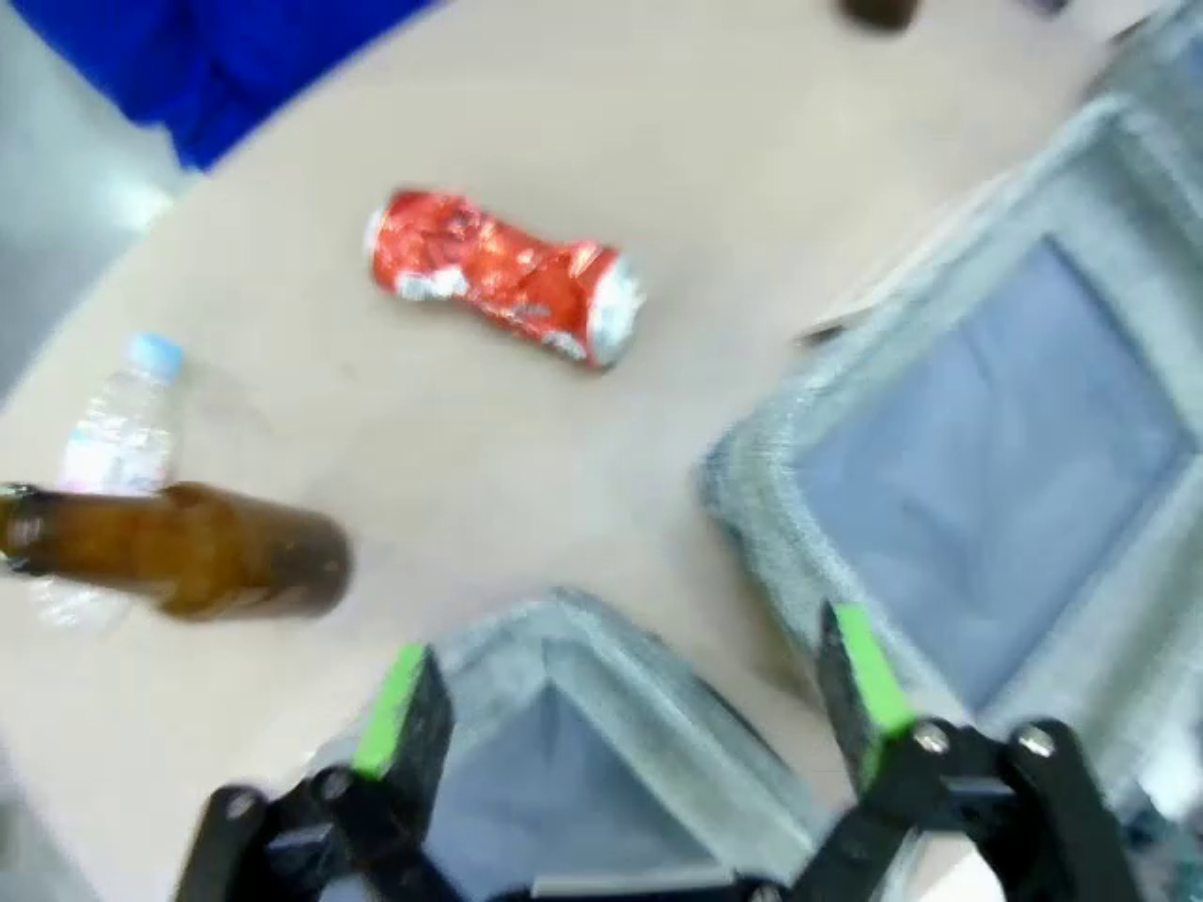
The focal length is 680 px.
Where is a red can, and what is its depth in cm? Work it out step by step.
Location: (437, 248)
Edges: (487, 316), (518, 229)
Span in the image = √((518 − 487)² + (316 − 229)²) = 92 px
Actual span ≈ 4.3 cm
Distance from the camera = focal length × actual span / span in the image = 680 × 4.3 / 92 = 31.8 cm
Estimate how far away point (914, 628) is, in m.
0.288
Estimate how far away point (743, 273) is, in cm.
32.9
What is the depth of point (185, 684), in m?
0.310
